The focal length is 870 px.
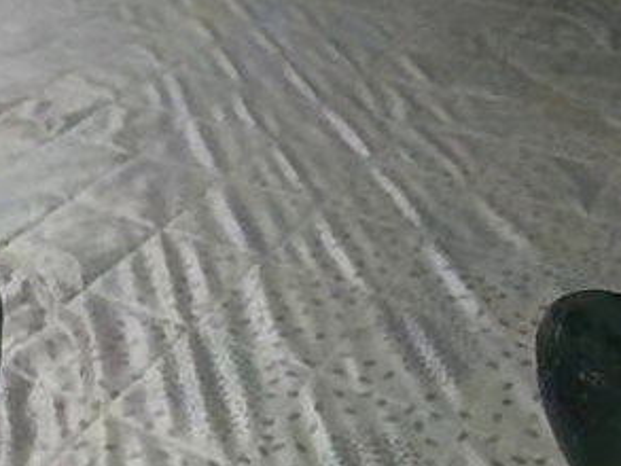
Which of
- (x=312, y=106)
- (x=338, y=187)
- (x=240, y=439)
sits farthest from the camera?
(x=312, y=106)

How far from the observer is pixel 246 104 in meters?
0.89

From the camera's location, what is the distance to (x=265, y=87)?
3.046 feet

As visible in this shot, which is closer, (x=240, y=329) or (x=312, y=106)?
(x=240, y=329)

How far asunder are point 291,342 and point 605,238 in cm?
28.5

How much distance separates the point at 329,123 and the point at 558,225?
0.819ft

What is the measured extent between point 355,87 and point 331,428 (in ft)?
1.61

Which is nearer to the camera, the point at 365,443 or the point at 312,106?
the point at 365,443

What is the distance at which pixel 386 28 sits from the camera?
107.5cm

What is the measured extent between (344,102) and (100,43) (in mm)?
324

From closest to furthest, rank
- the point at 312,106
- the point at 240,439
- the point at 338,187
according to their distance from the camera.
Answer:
the point at 240,439
the point at 338,187
the point at 312,106

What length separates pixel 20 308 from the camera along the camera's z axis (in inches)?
24.15

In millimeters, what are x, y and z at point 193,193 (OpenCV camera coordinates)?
(-104, -33, 750)

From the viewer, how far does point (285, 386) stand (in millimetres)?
555

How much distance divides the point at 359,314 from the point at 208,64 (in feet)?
1.52

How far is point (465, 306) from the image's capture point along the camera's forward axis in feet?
2.08

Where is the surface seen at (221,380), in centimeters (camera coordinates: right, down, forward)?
(-6.0, 9.7, 55.9)

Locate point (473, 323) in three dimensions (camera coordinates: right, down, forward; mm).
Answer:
(112, 64, 616)

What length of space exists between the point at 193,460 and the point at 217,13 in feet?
2.44

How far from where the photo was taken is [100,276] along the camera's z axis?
647 mm

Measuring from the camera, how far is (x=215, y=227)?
2.318 feet

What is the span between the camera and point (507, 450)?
1.702 ft
